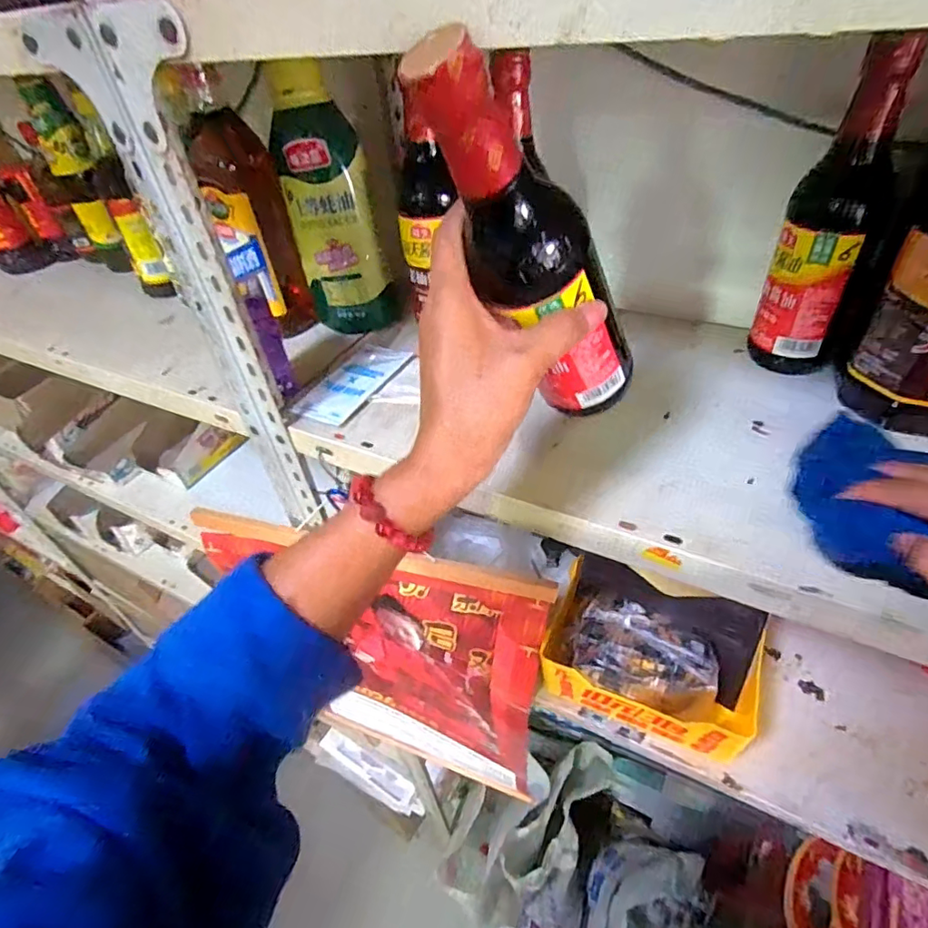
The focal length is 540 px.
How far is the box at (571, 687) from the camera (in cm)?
59.4
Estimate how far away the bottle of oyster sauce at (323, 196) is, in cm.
54.2
